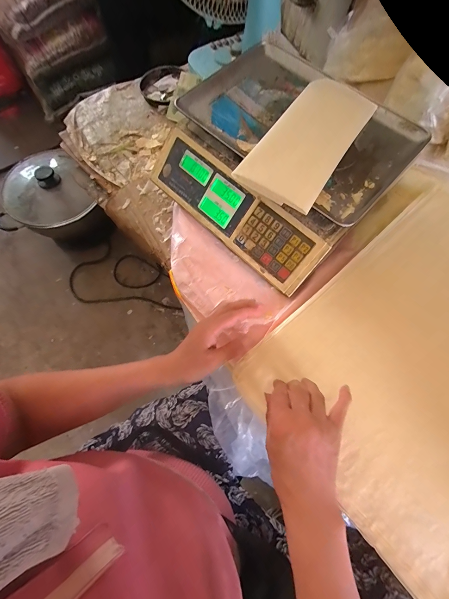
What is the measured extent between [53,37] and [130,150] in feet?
3.069

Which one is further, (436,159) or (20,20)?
(20,20)

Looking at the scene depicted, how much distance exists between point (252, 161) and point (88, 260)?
869mm

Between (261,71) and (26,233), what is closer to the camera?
(261,71)

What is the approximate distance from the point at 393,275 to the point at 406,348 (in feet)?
0.364

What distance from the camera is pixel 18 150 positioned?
1173mm

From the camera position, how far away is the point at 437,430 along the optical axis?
33.0cm

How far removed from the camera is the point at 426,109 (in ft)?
1.579

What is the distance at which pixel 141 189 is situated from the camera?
0.582 metres

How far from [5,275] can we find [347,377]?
3.998 ft

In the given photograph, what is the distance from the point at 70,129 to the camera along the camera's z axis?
671 mm

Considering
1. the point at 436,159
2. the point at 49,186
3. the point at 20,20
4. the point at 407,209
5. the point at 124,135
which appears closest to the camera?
the point at 407,209

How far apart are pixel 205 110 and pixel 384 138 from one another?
11.28 inches

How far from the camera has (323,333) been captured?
39.1 centimetres

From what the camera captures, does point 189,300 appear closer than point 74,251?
Yes

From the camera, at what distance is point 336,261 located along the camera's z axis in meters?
0.443

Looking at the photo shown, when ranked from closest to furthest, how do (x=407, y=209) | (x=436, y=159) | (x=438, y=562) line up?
(x=438, y=562), (x=407, y=209), (x=436, y=159)

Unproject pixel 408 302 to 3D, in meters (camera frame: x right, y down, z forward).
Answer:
(0.266, 0.005, 0.394)

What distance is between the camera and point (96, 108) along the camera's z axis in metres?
0.695

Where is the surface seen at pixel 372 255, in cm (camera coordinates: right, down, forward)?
(23.6, -7.0, 43.3)

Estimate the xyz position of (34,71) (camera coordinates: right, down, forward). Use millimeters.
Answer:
(-761, -913, 1088)

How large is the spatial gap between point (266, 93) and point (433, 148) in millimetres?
352

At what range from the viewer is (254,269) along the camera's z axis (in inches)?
17.34
